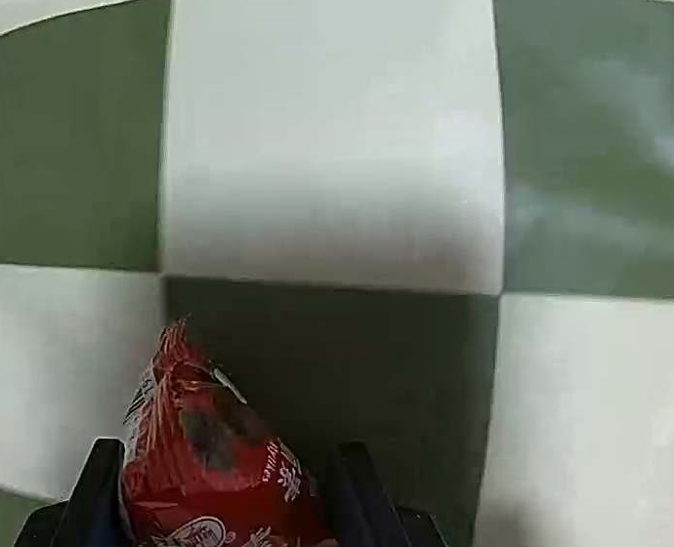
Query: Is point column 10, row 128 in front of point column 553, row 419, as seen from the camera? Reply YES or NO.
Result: NO
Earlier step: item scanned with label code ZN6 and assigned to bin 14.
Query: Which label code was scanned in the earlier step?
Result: Label code ZN6
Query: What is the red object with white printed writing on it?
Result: It is a red plastic packet that looks like snack packaging.
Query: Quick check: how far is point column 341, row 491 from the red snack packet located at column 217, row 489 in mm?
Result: approximately 23 millimeters
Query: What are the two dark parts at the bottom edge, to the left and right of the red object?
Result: They are the black fingers of the gripper.
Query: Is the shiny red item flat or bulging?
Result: It is bulging, as if there is something inside.
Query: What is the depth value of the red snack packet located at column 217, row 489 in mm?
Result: approximately 101 millimeters
